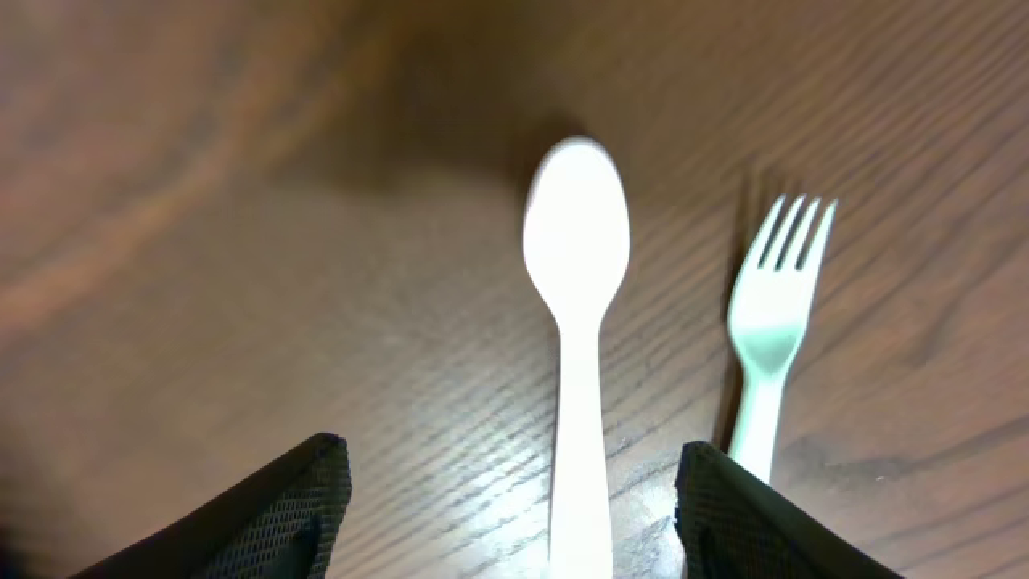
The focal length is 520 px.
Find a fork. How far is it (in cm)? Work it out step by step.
Location: (774, 291)
Edges: (726, 323), (801, 342)
Size in pixels = sqrt((801 - 726)^2 + (342 - 323)^2) = 77 px
Actual size ≈ 2.5 cm
Distance = focal length * actual size / size in pixels = 520 * 2.5 / 77 = 16.9 cm
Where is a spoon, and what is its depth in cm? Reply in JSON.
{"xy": [576, 211], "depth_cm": 16.4}
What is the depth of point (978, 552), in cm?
18.8
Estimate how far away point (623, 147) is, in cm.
16.5
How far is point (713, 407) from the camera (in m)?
0.180
